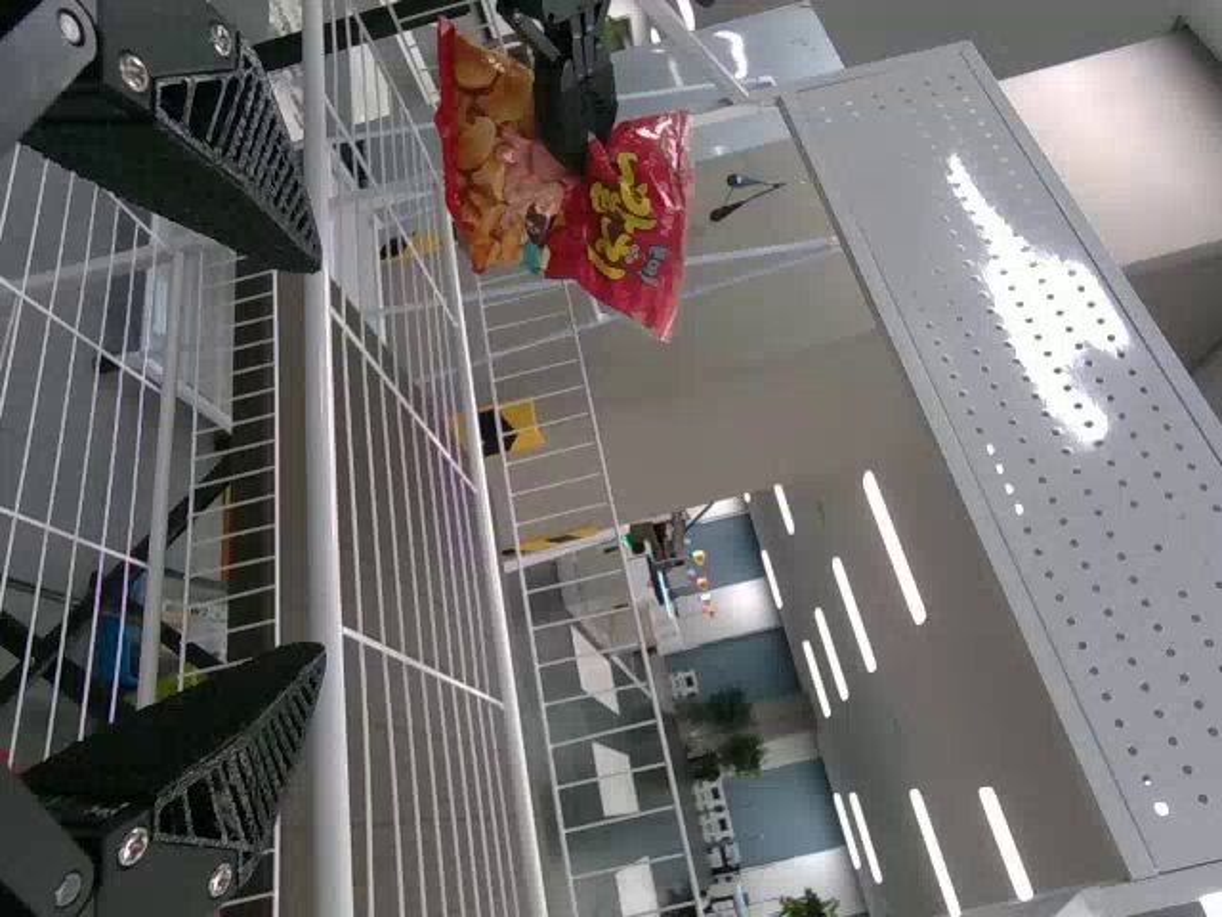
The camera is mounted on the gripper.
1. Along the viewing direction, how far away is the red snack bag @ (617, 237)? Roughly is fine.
22 in
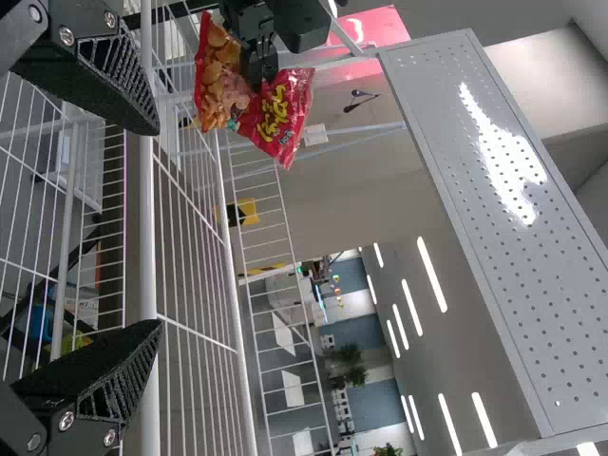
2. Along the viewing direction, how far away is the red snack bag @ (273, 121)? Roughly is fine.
24 in
